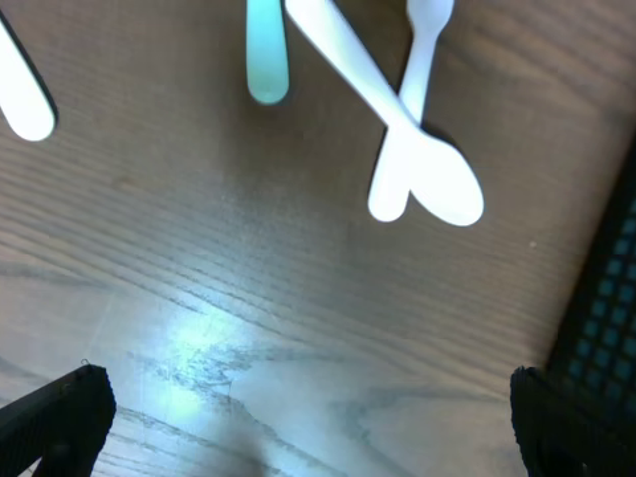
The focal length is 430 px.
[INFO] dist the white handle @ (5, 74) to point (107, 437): 20.9 cm
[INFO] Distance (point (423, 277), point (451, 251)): 2.3 cm
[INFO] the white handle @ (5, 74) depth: 21.7 cm
